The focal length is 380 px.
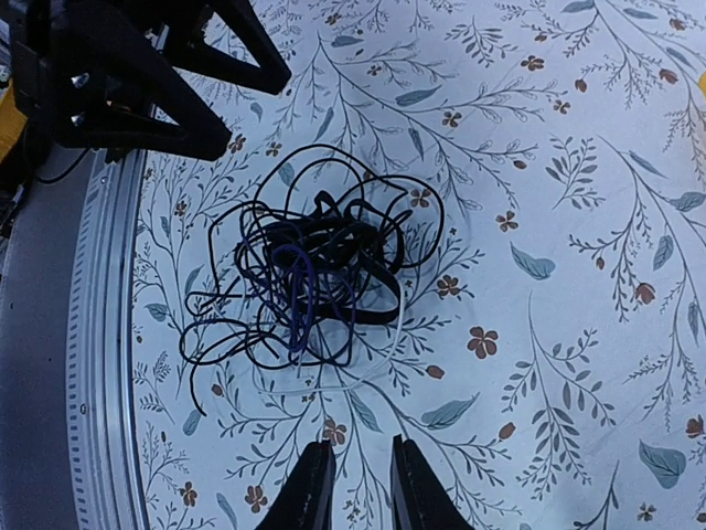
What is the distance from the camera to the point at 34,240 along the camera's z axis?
18.29 inches

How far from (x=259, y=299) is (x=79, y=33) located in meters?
0.191

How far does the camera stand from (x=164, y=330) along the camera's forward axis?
273 mm

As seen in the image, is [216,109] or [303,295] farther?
[216,109]

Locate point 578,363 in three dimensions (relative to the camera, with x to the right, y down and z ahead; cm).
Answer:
(11.2, 5.0, 16.1)

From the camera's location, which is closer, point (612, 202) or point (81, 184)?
point (612, 202)

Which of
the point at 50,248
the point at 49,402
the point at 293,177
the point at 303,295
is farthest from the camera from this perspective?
the point at 50,248

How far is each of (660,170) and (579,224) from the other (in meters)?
0.069

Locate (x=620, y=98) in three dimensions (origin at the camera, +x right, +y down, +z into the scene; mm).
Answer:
(176, -108, 190)

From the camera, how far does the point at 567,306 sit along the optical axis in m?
0.172

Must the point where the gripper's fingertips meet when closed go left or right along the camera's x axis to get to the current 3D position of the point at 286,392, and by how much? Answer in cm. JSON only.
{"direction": "left", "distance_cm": 4.2}

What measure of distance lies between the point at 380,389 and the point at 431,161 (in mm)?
141

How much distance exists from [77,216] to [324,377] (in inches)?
16.53

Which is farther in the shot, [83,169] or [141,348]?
[83,169]

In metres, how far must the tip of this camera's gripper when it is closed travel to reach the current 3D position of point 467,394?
0.103

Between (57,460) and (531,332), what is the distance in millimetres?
472

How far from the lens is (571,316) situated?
6.66 inches

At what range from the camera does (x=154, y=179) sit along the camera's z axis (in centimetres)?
34.8

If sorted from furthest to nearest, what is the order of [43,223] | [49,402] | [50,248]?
[43,223]
[50,248]
[49,402]

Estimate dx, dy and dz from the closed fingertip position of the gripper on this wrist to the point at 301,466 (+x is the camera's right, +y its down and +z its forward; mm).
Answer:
(-14, -5, -15)

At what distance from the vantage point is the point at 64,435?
11.48 inches

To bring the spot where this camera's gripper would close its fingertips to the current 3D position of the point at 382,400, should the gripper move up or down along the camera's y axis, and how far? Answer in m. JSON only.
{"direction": "down", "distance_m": 0.022}

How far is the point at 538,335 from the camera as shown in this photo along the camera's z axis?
17.4 cm

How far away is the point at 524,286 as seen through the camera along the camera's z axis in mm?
184

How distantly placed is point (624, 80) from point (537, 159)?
3.96 inches

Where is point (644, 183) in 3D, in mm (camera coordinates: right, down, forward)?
(169, -46, 171)

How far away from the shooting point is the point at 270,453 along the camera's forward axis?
20.7 centimetres
